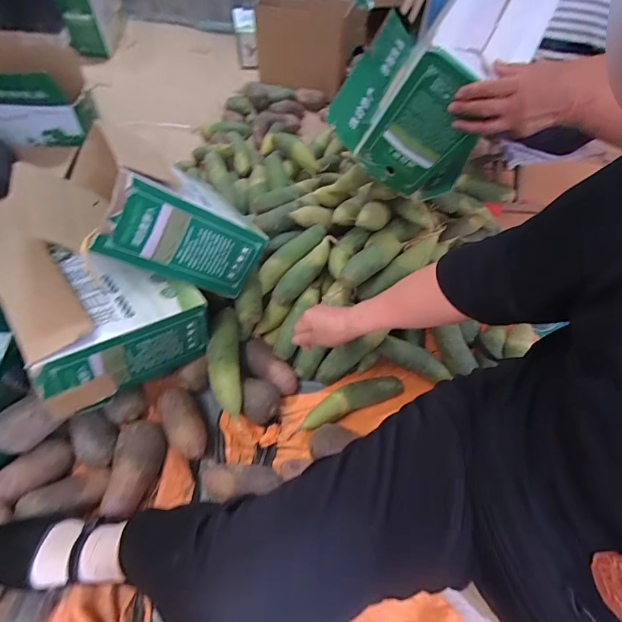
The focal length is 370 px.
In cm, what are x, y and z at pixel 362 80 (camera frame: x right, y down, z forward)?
(10.8, -48.5, 77.8)

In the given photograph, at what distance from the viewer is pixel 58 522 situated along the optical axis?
1.832 feet

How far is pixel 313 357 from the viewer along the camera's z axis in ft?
2.502

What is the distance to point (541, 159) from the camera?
3.324 feet

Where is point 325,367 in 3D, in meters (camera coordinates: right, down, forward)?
(0.029, 0.116, 0.762)

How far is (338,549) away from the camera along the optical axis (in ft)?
0.958

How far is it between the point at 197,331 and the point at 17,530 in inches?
14.91

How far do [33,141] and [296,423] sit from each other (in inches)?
40.14

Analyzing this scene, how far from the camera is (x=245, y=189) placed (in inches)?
40.14

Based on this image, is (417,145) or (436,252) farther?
(436,252)

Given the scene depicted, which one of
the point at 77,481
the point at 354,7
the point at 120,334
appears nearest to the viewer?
the point at 120,334

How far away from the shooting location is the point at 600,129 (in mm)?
530

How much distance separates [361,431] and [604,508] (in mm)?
525

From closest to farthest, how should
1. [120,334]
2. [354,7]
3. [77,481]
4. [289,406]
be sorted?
[120,334], [77,481], [289,406], [354,7]

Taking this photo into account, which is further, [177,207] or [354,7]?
[354,7]

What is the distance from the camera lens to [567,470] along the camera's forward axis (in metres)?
0.262

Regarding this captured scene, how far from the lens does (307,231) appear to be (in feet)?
2.718

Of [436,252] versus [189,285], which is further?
[436,252]

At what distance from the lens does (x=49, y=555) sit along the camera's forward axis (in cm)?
51.4

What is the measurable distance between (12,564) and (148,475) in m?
0.192

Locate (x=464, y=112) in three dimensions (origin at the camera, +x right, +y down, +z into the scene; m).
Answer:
(0.220, -0.285, 0.529)

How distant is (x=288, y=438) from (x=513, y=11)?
811mm

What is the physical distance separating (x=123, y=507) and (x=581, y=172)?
1.531 meters
